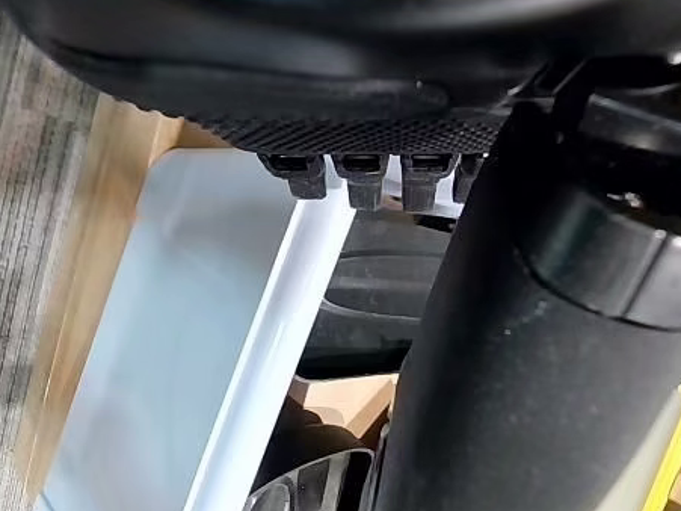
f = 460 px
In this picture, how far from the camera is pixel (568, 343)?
~6.0 cm
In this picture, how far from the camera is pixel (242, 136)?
~9.9 cm
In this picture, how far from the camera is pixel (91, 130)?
~58.8 cm
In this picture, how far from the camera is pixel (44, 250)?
~60.1 cm
